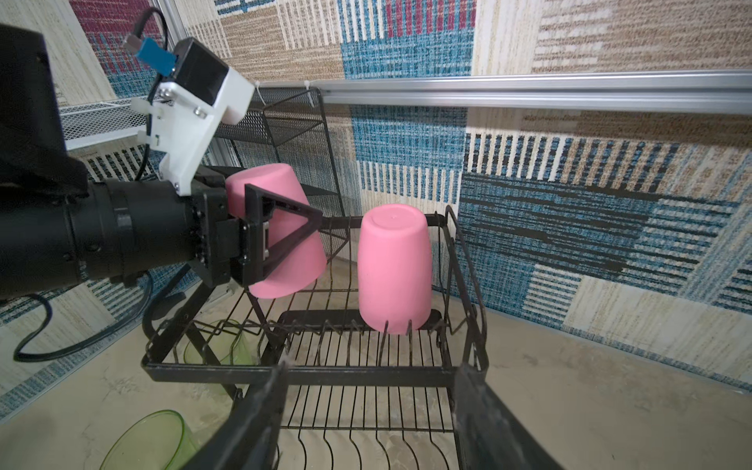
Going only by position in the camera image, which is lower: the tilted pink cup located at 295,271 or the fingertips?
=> The fingertips.
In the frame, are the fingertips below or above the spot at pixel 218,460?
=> Above.
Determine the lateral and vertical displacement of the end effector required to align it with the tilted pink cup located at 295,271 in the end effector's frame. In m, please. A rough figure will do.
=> Left by 0.07 meters, down by 0.05 meters.
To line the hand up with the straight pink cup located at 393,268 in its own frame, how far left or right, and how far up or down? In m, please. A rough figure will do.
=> Right by 0.02 meters, down by 0.04 meters.
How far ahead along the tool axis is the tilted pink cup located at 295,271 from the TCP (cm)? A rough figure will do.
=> Approx. 14 centimeters.
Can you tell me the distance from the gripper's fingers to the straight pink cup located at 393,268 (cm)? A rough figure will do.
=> Approx. 14 centimeters.
